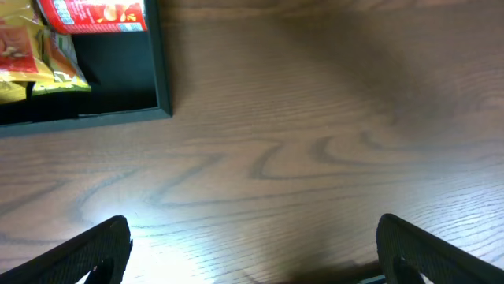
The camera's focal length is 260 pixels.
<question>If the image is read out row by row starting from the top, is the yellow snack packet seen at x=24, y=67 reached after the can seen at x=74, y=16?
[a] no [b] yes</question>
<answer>[b] yes</answer>
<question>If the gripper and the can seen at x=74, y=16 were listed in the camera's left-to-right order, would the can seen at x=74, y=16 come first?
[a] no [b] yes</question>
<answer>[b] yes</answer>
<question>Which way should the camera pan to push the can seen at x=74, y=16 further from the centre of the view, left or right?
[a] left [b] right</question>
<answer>[b] right</answer>
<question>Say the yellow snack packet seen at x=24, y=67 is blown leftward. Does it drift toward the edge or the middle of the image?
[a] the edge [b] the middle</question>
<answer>[a] the edge</answer>
